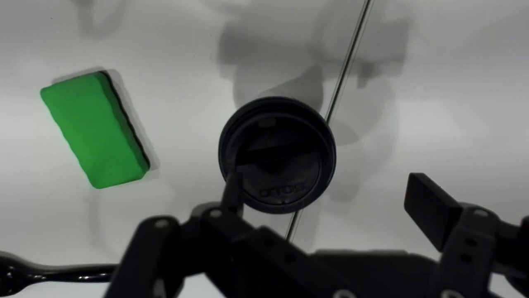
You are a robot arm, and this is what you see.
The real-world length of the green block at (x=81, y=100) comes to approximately 10.2cm.
